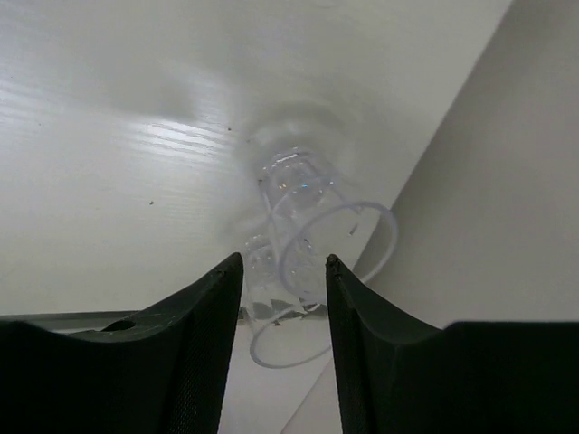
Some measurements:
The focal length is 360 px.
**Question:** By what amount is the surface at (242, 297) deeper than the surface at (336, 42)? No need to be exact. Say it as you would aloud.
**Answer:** Ninety-eight millimetres

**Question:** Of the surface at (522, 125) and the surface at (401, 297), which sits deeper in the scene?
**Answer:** The surface at (401, 297)

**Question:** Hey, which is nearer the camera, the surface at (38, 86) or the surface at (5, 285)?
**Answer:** The surface at (38, 86)

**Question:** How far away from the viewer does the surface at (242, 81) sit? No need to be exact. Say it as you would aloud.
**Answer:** One hundred seventy-five millimetres

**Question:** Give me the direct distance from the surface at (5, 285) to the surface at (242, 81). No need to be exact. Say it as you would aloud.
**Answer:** One hundred seventy-six millimetres

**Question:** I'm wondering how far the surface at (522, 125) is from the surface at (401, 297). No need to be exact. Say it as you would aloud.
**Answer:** One hundred fifty-three millimetres

